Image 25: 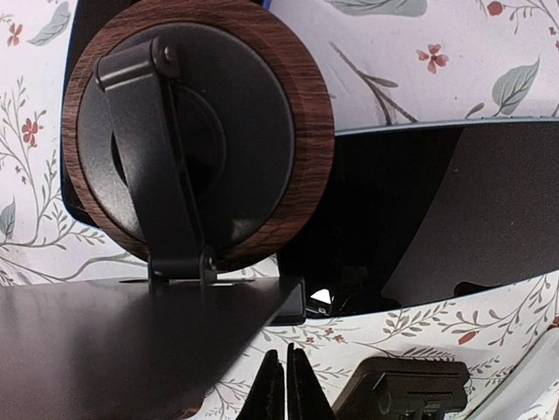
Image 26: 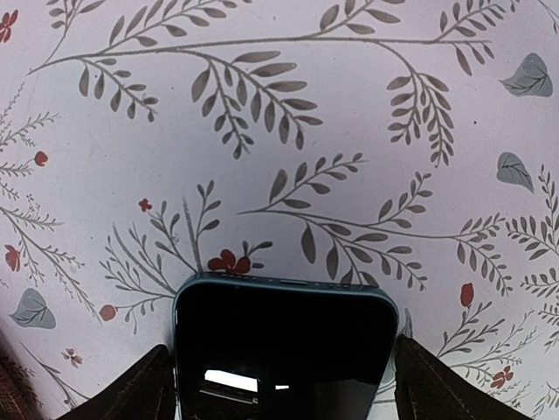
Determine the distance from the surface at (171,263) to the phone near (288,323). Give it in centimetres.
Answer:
About 4.1 centimetres.
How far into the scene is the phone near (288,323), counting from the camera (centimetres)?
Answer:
About 8.7 centimetres.
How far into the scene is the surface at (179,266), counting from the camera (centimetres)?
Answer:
About 8.8 centimetres.
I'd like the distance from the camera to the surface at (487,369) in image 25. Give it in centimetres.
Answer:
About 13.5 centimetres.
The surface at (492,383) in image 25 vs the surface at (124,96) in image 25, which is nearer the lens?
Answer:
The surface at (124,96) in image 25.
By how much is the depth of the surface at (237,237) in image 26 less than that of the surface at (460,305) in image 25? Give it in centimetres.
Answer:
3.1 centimetres.
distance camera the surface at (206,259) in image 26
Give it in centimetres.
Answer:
About 8.8 centimetres.
